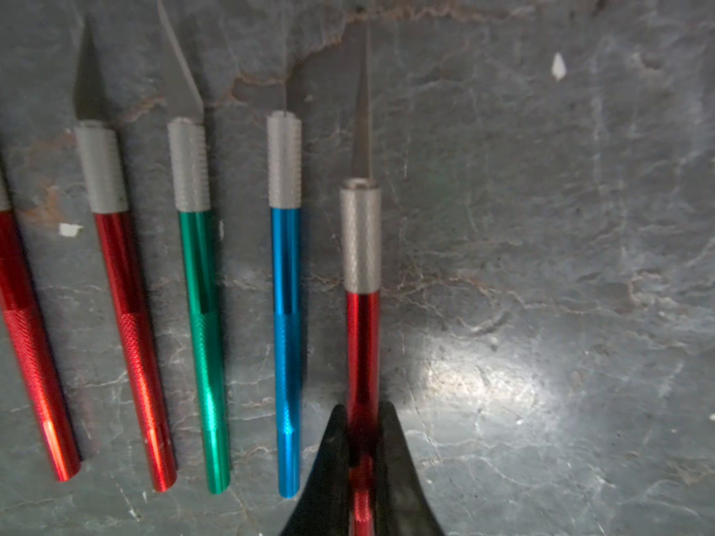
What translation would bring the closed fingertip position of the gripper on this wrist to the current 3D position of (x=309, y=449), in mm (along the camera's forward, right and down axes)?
(11, -19, 13)

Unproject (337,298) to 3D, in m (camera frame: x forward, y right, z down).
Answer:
(0.089, -0.006, 0.008)

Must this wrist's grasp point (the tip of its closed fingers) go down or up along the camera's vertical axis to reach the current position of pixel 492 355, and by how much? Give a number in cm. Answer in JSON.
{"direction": "up", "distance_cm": 2.2}

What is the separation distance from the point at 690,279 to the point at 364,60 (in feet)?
0.33

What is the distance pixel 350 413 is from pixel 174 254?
66 millimetres

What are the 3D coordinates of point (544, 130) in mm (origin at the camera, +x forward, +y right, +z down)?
(70, 45, -31)

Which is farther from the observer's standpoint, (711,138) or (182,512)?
(182,512)

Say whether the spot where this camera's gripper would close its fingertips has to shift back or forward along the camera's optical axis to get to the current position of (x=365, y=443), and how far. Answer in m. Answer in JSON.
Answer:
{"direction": "back", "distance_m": 0.018}

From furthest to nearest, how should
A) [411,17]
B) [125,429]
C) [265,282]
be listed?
[125,429], [265,282], [411,17]

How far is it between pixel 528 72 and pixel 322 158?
52 mm

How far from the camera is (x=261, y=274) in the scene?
8.9 centimetres

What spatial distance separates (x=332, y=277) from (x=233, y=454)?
7.6cm

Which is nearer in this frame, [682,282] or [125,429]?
[682,282]

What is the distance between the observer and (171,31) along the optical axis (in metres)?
0.07

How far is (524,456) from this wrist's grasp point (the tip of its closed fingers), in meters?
0.06

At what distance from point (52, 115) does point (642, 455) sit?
0.20 metres

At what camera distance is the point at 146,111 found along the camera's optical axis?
7.7 centimetres

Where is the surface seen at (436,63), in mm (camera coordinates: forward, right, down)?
(68, 18, -44)

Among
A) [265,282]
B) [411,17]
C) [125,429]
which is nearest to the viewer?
[411,17]

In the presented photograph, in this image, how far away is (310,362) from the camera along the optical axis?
9.7 centimetres

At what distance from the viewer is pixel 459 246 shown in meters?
0.08

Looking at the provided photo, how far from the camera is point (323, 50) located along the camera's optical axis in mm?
69

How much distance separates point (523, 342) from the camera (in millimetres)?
88

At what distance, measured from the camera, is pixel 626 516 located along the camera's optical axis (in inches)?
4.14

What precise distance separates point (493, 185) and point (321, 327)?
0.199ft

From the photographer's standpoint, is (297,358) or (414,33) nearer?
(414,33)

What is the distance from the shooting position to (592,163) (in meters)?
0.07
